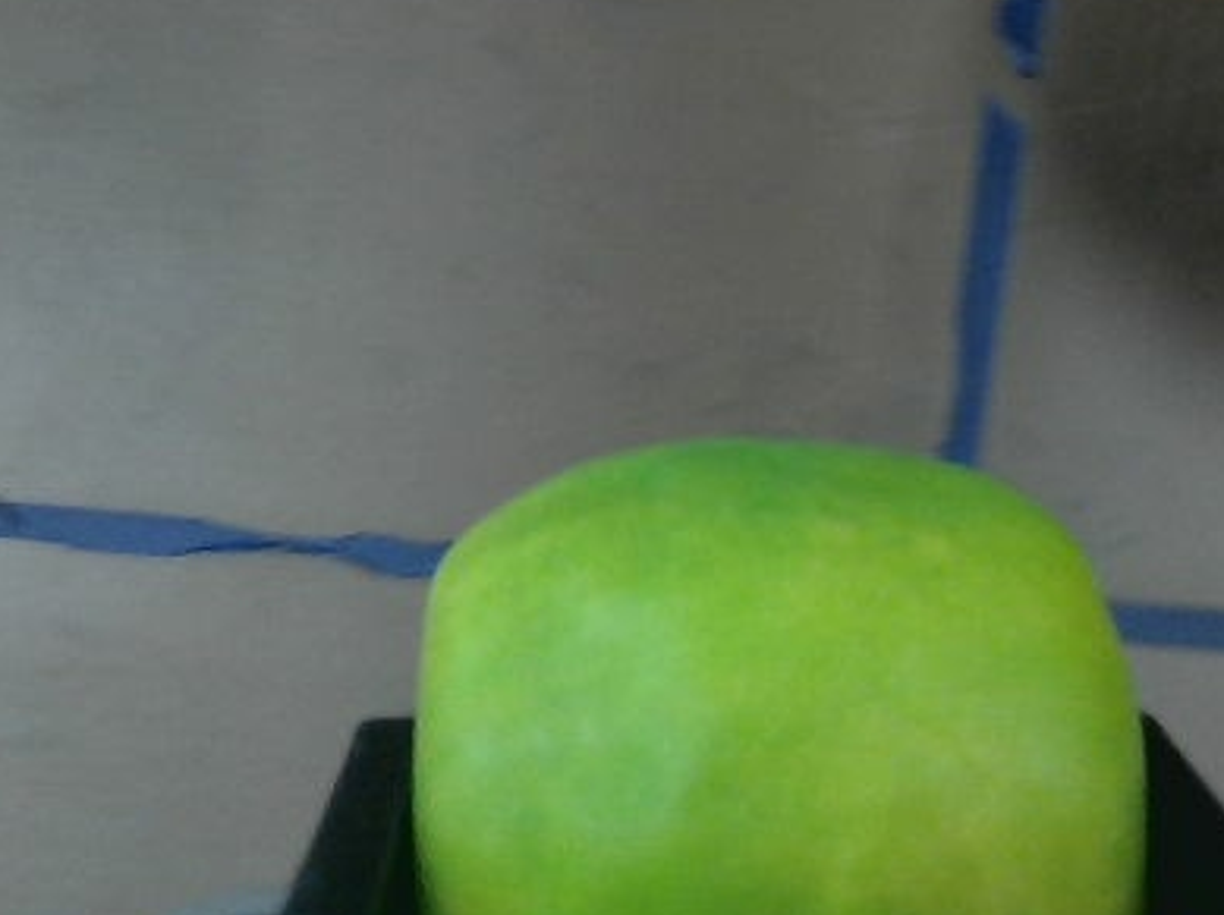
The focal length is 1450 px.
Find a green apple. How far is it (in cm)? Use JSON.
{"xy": [781, 727], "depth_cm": 12.0}
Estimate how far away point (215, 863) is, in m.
0.339
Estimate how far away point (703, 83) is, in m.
0.307
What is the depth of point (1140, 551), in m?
0.324
